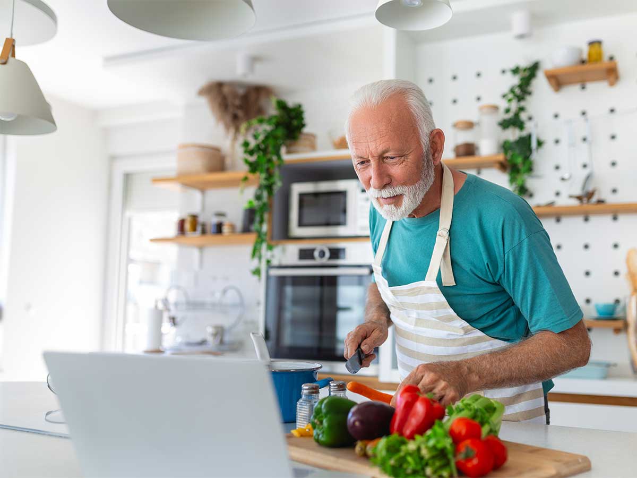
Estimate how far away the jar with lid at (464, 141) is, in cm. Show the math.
Edge pixels: (463, 119), (465, 157)
Real size ≈ 18.3 cm
Size in pixels = √((465 − 463)² + (157 − 119)²) = 38 px
Focal length ≈ 630 px
Distance from the camera = focal length × real size ÷ size in pixels = 630 × 18.3 ÷ 38 = 303.4 cm
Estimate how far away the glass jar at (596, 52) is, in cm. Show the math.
Edge pixels: (595, 39), (595, 62)
Real size ≈ 10.6 cm
Size in pixels = 62 − 39 = 23 px
Distance from the camera = focal length × real size ÷ size in pixels = 630 × 10.6 ÷ 23 = 290.3 cm
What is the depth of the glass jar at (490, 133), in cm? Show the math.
Edge pixels: (488, 103), (488, 155)
Real size ≈ 25.0 cm
Size in pixels = 155 − 103 = 52 px
Distance from the camera = focal length × real size ÷ size in pixels = 630 × 25.0 ÷ 52 = 302.9 cm
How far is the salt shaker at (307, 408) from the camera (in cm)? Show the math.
Edge pixels: (313, 383), (300, 428)
Real size ≈ 8.4 cm
Size in pixels = √((313 − 300)² + (428 − 383)²) = 47 px
Distance from the camera = focal length × real size ÷ size in pixels = 630 × 8.4 ÷ 47 = 112.6 cm
